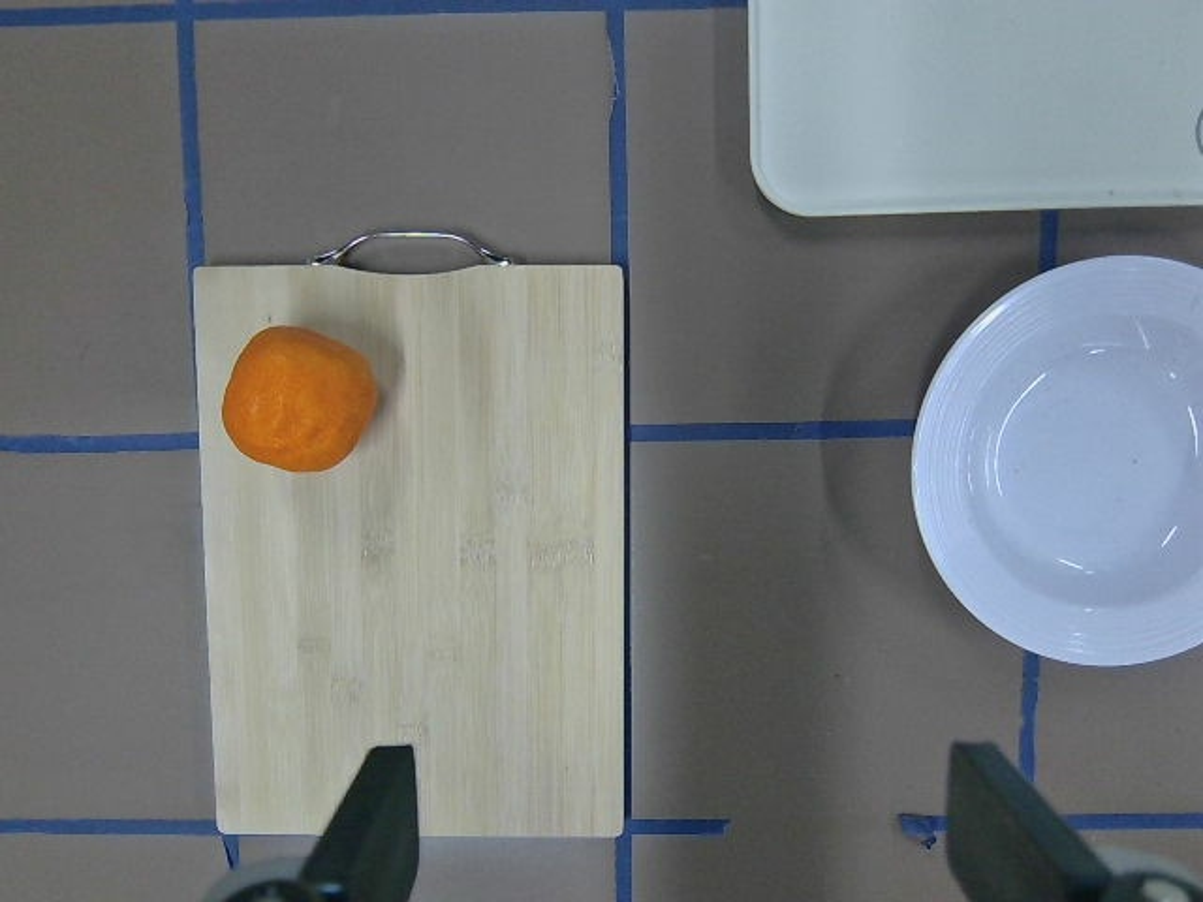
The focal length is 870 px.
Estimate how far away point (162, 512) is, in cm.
51.5
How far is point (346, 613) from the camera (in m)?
0.510
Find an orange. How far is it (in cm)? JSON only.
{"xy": [301, 399], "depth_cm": 42.4}
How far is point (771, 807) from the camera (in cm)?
52.7
